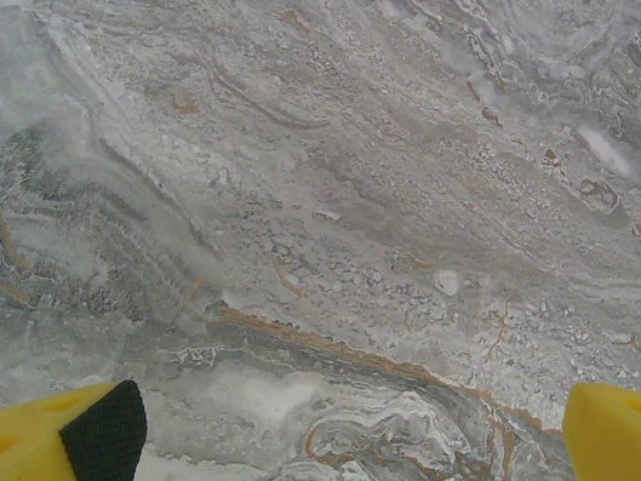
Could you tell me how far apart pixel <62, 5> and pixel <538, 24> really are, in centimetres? ~21.8 cm
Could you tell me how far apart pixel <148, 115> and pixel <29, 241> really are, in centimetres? ~5.8 cm
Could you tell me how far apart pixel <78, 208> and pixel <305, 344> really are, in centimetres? ~8.9 cm
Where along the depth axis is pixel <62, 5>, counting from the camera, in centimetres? ~17.9 cm
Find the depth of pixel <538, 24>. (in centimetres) ~23.6 cm
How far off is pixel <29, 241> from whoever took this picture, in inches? ~6.1 in
